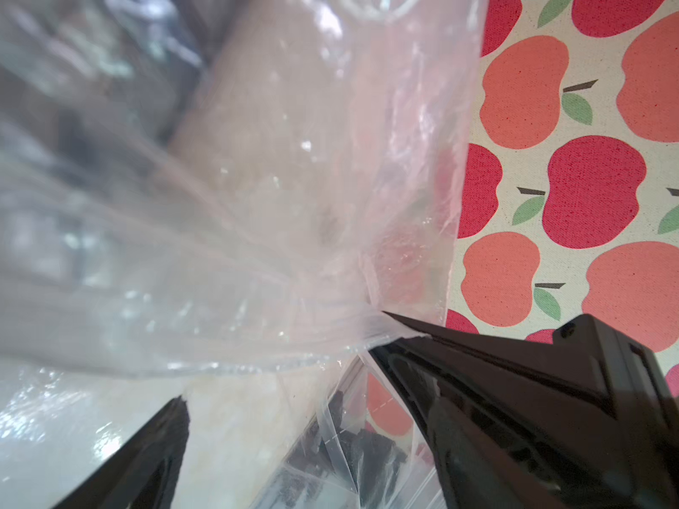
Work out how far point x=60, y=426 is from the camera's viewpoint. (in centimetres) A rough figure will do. 15 cm or so.
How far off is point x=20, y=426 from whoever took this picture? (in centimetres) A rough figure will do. Somewhere near 13 cm.
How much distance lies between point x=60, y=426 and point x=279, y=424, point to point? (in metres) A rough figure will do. They're about 0.27 m apart.
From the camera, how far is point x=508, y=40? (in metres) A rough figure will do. Roughly 0.57 m from the viewpoint.
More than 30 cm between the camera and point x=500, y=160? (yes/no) Yes
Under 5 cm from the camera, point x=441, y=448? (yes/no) No
